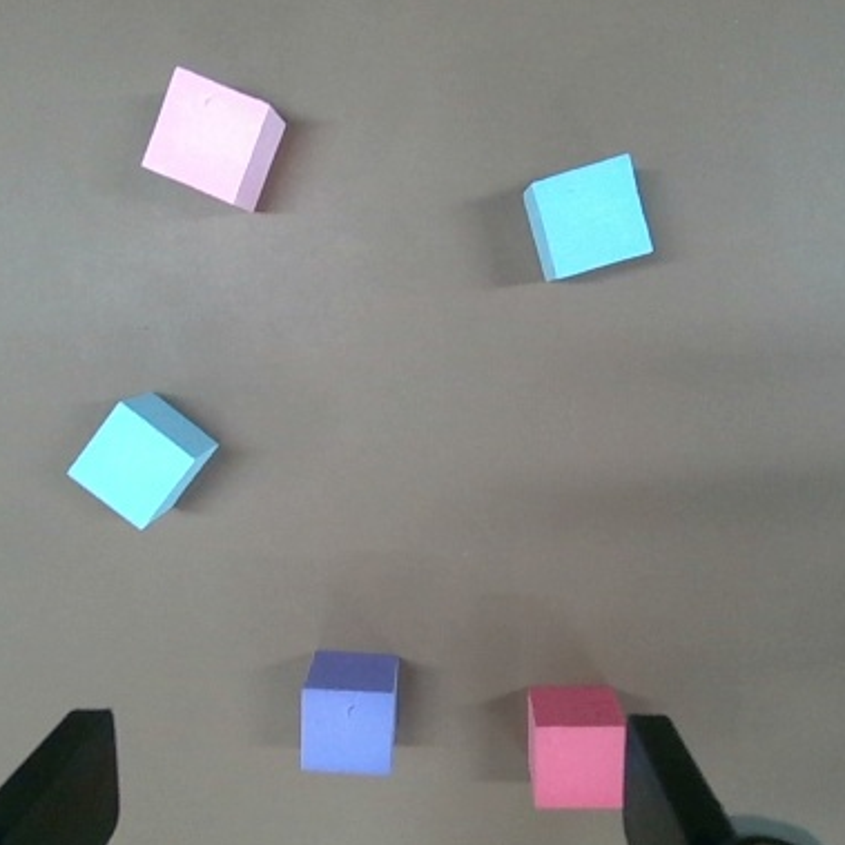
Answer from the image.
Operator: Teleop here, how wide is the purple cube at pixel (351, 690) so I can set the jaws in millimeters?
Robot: roughly 62 mm
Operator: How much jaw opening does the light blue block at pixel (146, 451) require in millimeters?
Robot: roughly 65 mm
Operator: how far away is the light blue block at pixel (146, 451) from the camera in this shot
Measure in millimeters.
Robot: roughly 545 mm
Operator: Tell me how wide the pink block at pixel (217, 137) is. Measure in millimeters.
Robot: roughly 71 mm
